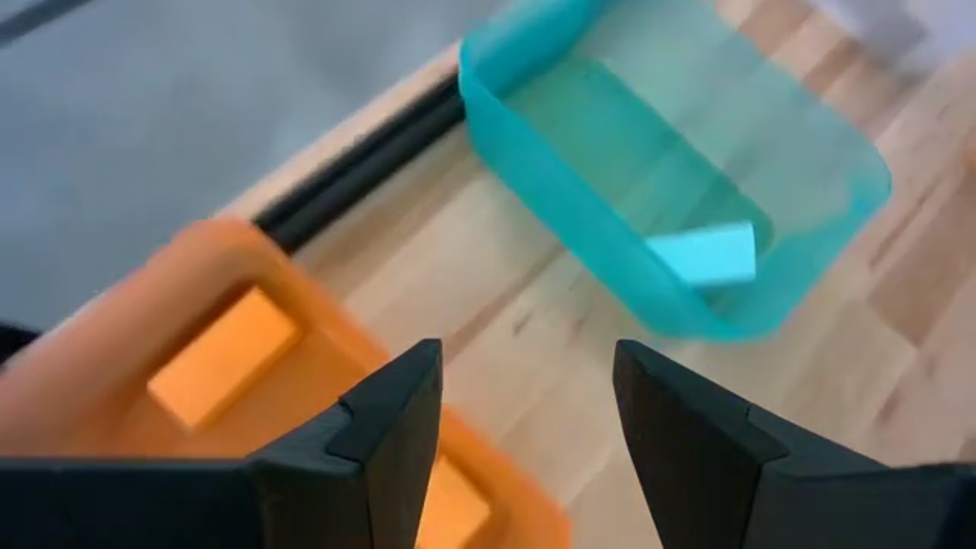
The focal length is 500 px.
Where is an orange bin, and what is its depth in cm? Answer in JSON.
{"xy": [80, 409], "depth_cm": 20.5}
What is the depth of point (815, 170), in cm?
25.9
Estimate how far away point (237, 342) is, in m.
0.22
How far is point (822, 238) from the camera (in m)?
0.23
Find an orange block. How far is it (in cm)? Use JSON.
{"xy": [218, 365], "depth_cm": 21.7}
